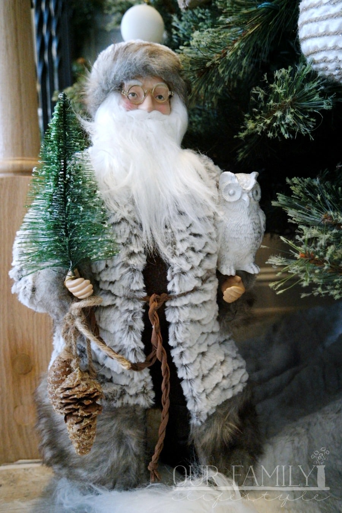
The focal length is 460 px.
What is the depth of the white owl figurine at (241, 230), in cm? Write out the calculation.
Edges: (236, 173), (234, 276)
Actual size ~ 10.9 cm
Size in pixels = sqrt((236 - 234)**2 + (276 - 173)**2) = 103 px
Distance = focal length * actual size / size in pixels = 460 * 10.9 / 103 = 48.7 cm
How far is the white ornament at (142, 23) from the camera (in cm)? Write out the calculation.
Edges: (120, 24), (164, 24)
Actual size ~ 6.0 cm
Size in pixels = 164 - 120 = 44 px
Distance = focal length * actual size / size in pixels = 460 * 6.0 / 44 = 62.7 cm
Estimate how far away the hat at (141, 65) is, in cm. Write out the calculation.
Edges: (84, 86), (186, 86)
Actual size ~ 10.8 cm
Size in pixels = 186 - 84 = 102 px
Distance = focal length * actual size / size in pixels = 460 * 10.8 / 102 = 48.7 cm
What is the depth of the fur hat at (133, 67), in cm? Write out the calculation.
Edges: (85, 86), (186, 86)
Actual size ~ 10.8 cm
Size in pixels = 186 - 85 = 101 px
Distance = focal length * actual size / size in pixels = 460 * 10.8 / 101 = 49.2 cm
